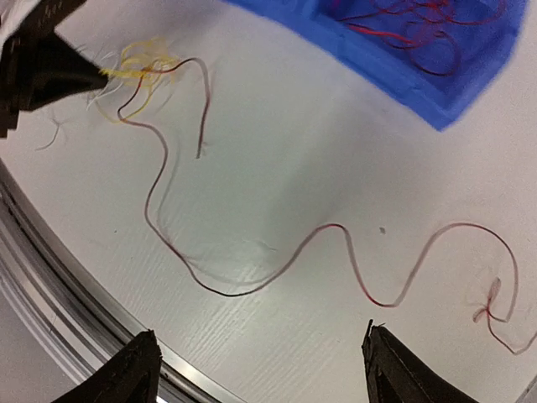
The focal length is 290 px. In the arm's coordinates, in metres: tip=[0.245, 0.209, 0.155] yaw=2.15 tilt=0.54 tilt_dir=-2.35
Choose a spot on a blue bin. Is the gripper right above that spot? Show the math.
Blue bin: at (478, 49)
Where the gripper would land: (284, 272)
Offset right in the image ≈ 0.232 m
Offset up in the image ≈ 0.226 m
Image right, in the arm's axes = (cos(yaw), sin(yaw)) = (cos(2.15), sin(2.15)) = (-0.547, 0.837)
Image up, in the arm's axes = (-sin(yaw), cos(yaw)) = (-0.837, -0.547)
Move = offset right × image right + offset up × image up = 0.232 × (-0.547, 0.837) + 0.226 × (-0.837, -0.547) = (-0.316, 0.071) m
Target = tip + move = (0.245, 0.209) + (-0.316, 0.071) = (-0.071, 0.280) m
Length of the move = √((-0.316)² + 0.071²) = 0.324 m
Lined up (within 0.02 m)? 0.324 ≥ 0.02, so no
